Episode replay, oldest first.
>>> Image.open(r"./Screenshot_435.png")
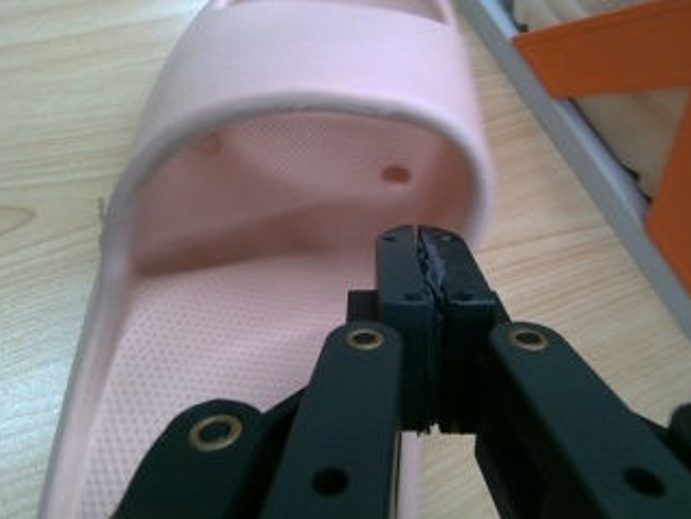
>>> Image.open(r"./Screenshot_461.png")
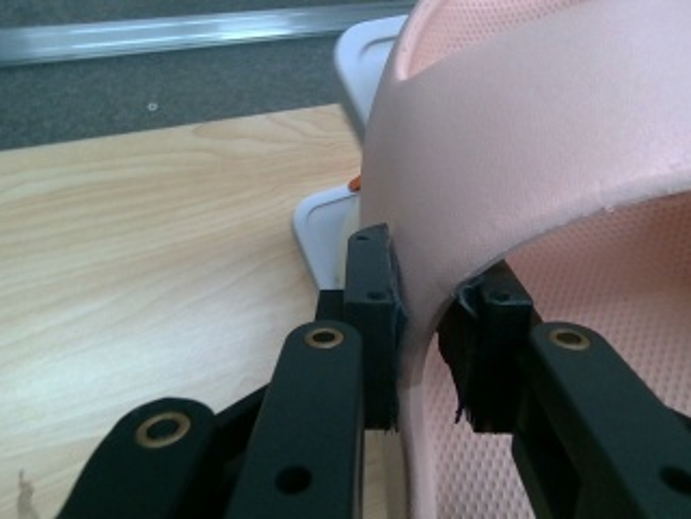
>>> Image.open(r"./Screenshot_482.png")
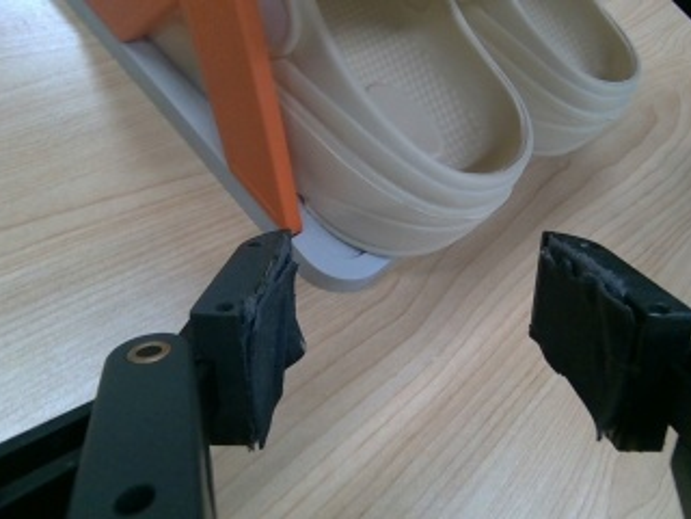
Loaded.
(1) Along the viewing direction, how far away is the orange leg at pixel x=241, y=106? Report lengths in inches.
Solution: Around 6.2 in
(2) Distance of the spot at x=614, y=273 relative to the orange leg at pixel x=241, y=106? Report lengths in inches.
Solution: Around 4.9 in
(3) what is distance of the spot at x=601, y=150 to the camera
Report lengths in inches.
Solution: Around 11.7 in
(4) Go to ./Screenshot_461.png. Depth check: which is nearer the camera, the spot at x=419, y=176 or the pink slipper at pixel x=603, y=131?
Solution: The pink slipper at pixel x=603, y=131
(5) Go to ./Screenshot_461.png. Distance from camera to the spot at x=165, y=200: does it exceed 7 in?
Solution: Yes
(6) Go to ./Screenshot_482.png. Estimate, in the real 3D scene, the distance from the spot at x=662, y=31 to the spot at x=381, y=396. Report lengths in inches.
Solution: Around 18.2 in
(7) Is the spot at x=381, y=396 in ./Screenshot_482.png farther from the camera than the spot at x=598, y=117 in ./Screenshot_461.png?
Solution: Yes
